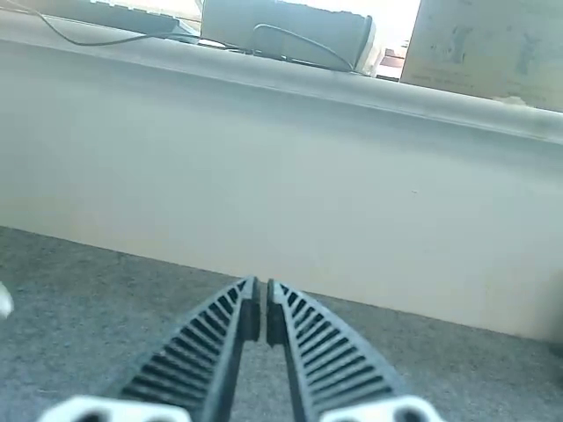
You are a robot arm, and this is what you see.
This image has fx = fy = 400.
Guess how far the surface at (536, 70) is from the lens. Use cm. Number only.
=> 43.1
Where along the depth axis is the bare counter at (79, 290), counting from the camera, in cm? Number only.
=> 43.1
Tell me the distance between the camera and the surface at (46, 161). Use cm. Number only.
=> 49.4
